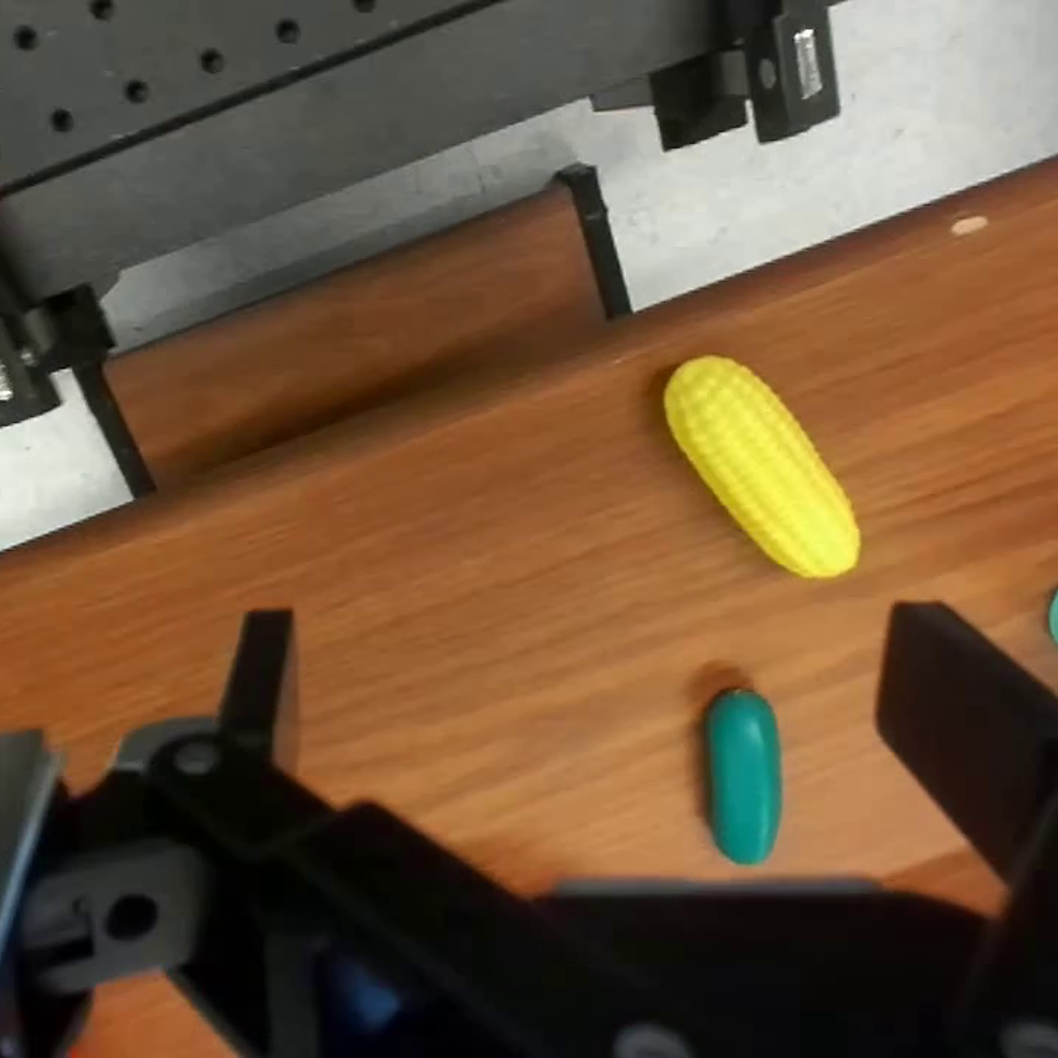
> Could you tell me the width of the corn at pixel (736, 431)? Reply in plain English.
0.033 m or so.
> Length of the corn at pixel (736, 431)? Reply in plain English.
It comes to about 0.089 m.
